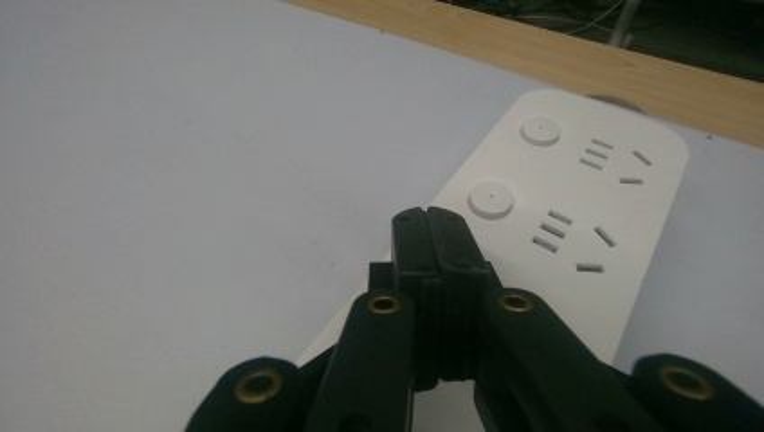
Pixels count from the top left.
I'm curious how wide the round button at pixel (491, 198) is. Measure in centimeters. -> 1.4 cm
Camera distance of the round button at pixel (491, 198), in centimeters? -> 13.2 cm
